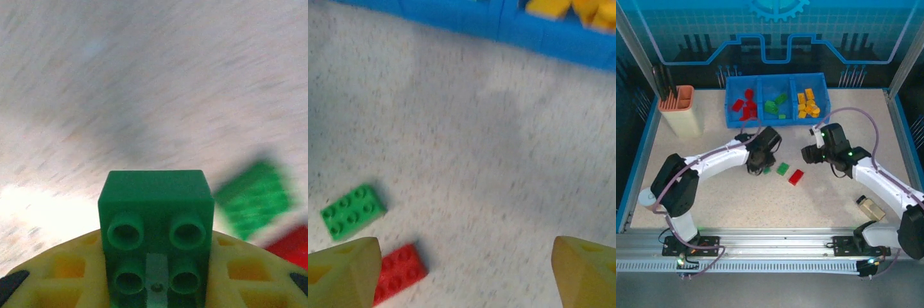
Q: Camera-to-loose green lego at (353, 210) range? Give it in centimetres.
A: 22.2
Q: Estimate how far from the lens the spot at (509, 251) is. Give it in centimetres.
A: 22.3
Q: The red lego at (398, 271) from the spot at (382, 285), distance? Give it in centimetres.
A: 1.6
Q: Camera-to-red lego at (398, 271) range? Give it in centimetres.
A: 20.6
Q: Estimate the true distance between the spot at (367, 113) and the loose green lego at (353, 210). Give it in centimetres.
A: 10.8
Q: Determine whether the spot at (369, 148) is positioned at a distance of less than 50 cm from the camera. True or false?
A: True.
